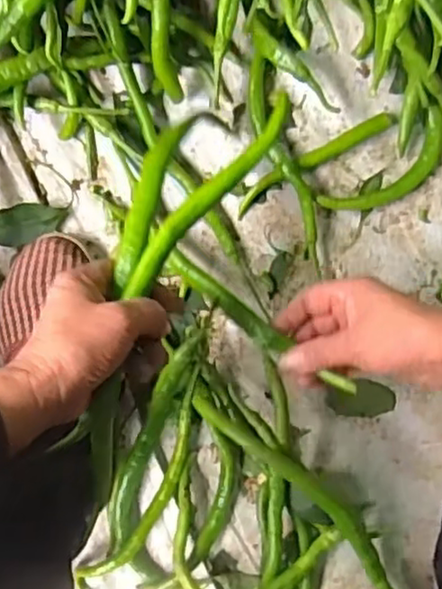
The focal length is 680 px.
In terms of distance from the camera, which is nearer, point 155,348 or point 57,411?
point 57,411

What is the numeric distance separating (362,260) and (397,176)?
7.3cm

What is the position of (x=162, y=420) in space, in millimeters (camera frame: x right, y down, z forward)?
(-50, 107, 578)

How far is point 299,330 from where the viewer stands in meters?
0.51

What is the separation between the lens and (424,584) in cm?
60.7

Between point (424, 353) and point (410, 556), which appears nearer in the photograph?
point (424, 353)

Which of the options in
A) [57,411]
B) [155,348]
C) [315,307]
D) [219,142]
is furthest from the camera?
[219,142]

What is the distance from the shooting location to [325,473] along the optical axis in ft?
1.96

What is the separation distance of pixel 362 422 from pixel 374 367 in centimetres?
15.4

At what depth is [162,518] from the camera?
610 mm

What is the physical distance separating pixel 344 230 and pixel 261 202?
72 mm

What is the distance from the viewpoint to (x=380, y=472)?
0.60 m

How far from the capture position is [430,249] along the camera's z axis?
1.883 feet

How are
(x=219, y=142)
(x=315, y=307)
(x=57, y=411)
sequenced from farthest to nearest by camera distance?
(x=219, y=142) > (x=315, y=307) > (x=57, y=411)

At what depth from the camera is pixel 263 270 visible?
58.0cm

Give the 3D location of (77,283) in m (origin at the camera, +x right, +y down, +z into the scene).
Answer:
(-0.088, -0.007, 0.418)

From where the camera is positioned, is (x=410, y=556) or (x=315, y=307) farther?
(x=410, y=556)

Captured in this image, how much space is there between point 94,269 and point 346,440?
0.940 feet

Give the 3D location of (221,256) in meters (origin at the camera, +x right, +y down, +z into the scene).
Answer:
(0.001, -0.032, 0.573)

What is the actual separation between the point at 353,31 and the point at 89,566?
1.664 feet

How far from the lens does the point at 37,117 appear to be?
1.878ft

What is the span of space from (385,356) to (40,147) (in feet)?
1.10

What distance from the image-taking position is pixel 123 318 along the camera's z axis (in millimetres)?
398
